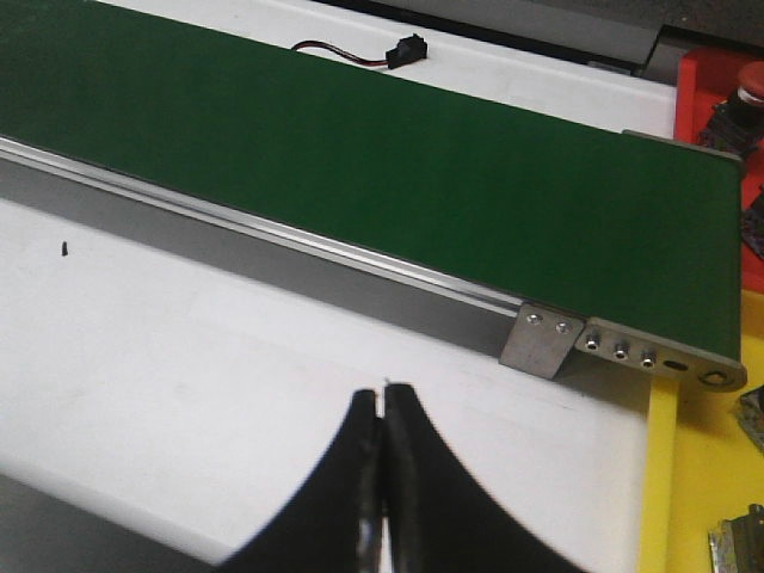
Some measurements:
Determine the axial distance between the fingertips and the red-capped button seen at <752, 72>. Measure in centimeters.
34.4
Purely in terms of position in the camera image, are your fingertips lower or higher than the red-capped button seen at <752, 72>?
lower
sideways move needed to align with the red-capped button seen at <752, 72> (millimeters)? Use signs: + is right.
+258
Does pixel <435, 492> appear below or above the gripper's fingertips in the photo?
below
